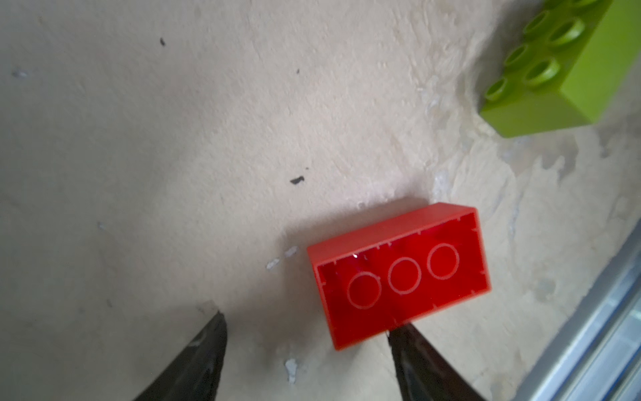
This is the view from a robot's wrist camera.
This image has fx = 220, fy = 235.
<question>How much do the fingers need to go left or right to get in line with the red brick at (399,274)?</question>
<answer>Right 3.6 cm.</answer>
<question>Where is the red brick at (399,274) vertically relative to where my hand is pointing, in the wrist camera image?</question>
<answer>Up 2.3 cm.</answer>
